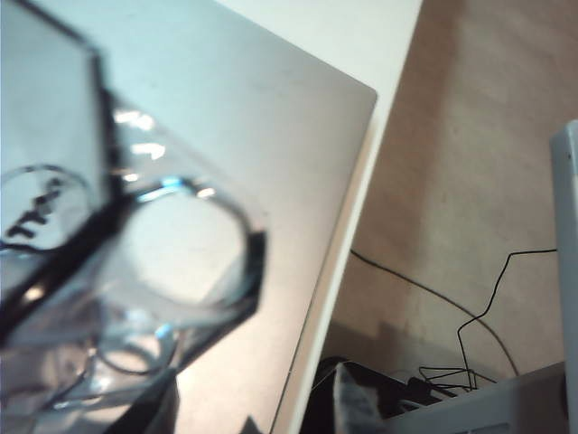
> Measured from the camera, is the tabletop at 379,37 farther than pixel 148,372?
Yes
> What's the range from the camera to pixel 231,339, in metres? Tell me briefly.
0.159 m or so.
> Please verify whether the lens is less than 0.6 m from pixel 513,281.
No
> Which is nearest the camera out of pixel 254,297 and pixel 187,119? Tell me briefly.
It's pixel 254,297.
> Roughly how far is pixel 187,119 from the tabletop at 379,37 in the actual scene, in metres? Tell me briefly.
I get 0.193 m.
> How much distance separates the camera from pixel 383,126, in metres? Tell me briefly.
0.275 m.
